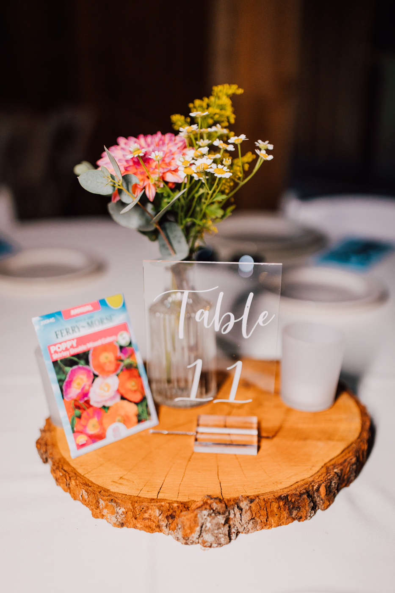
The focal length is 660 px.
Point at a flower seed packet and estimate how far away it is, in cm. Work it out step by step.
Position in the image: (95, 373)
Opposite edges: (79, 306), (112, 441)
Size in pixels = √((112 − 79)² + (441 − 306)²) = 139 px
Real size ≈ 11.9 cm
Depth = focal length × real size ÷ size in pixels = 660 × 11.9 ÷ 139 = 56.5 cm
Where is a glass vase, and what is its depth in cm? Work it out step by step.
Position in the image: (178, 351)
Opposite edges: (176, 263), (184, 407)
Size in pixels = √((184 − 176)² + (407 − 263)²) = 144 px
Real size ≈ 12.8 cm
Depth = focal length × real size ÷ size in pixels = 660 × 12.8 ÷ 144 = 58.7 cm
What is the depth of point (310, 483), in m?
0.506
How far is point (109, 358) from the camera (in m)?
0.574
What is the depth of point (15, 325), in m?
0.802
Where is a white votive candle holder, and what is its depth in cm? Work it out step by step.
Position in the image: (310, 366)
Opposite edges: (306, 411), (314, 323)
Size in pixels = √((314 − 306)² + (411 − 323)²) = 88 px
Real size ≈ 7.9 cm
Depth = focal length × real size ÷ size in pixels = 660 × 7.9 ÷ 88 = 59.2 cm
